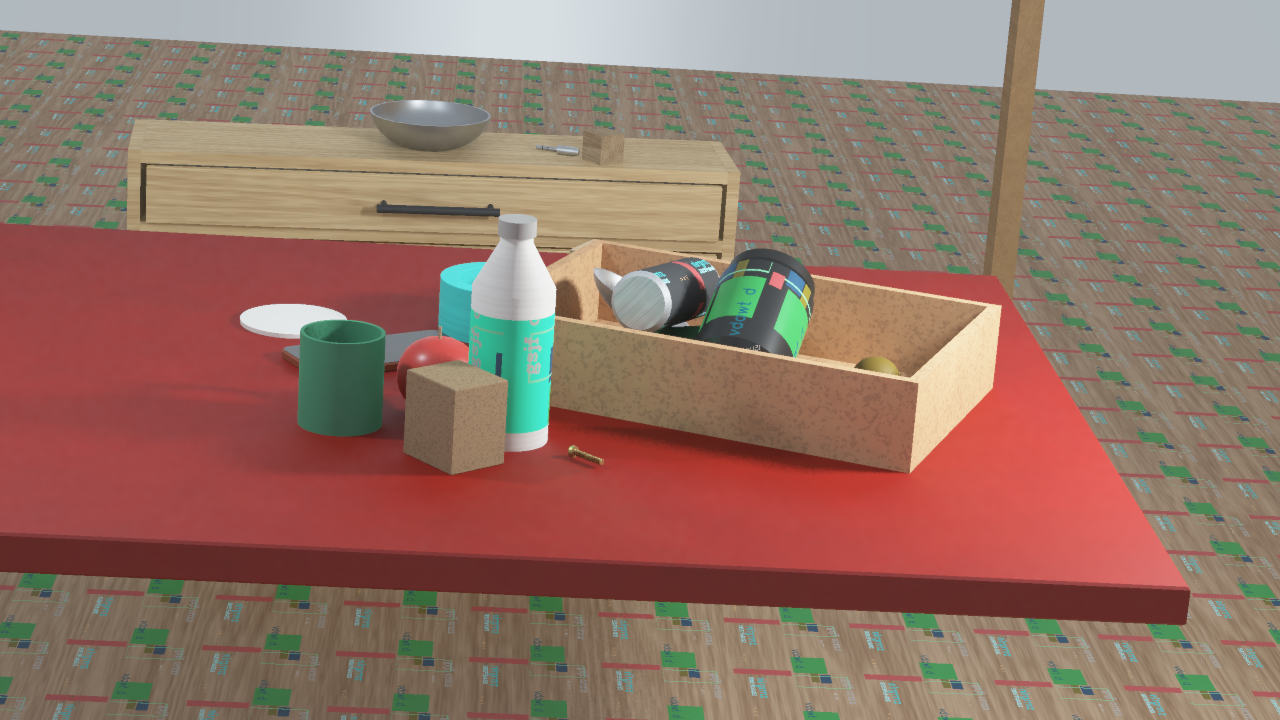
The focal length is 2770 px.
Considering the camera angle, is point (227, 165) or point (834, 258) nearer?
point (227, 165)

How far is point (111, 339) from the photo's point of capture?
238.8 centimetres

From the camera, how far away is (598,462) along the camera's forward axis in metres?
2.151

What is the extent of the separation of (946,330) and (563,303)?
0.337 metres

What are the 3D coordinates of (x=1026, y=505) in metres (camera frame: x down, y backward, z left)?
(0.112, -2.136, -0.298)

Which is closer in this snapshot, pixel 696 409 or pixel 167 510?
pixel 167 510

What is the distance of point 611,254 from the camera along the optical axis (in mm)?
2515

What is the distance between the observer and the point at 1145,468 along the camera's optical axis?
414.4 cm

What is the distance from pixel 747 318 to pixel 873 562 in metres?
0.326

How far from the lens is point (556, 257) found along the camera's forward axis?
2.745m

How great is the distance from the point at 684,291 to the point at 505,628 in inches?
45.63

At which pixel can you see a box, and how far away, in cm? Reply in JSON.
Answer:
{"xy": [455, 417], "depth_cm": 210.1}

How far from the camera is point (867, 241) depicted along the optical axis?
5344mm

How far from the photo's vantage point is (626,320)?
230.2 cm

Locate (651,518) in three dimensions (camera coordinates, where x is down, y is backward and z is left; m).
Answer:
(0.117, -2.053, -0.009)

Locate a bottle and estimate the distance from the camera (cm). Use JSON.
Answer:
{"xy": [516, 329], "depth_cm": 214.7}

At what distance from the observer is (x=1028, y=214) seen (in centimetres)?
564.4

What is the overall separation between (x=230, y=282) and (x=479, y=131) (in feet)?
3.695

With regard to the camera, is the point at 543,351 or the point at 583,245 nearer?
the point at 543,351
